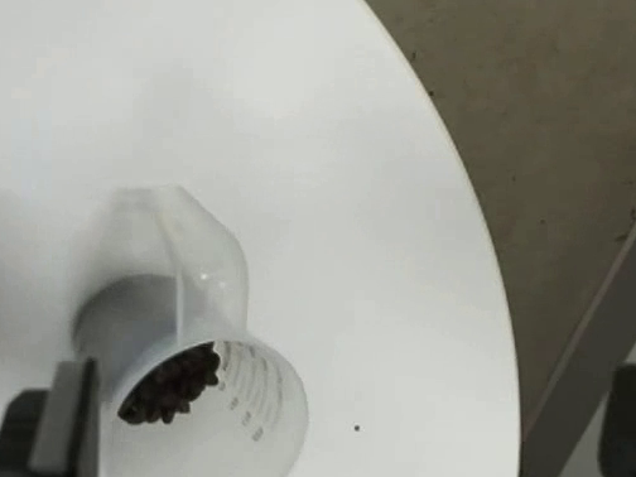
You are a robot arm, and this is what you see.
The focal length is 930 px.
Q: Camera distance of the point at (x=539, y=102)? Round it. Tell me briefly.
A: It's 57 in away.
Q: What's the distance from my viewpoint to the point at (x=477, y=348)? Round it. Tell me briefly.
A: Somewhere near 20 in.
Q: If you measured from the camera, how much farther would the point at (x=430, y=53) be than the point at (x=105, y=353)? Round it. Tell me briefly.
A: My estimate is 39 in.
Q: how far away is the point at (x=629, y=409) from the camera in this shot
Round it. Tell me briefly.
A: The depth is 6 in.
